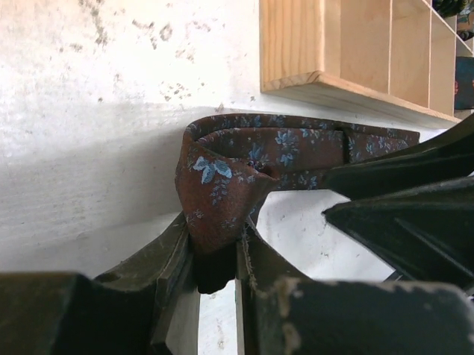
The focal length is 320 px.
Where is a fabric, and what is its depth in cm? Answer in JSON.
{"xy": [468, 80], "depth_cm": 44.0}
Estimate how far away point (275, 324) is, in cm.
3.1
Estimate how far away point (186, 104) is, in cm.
19.2
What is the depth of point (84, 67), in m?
0.15
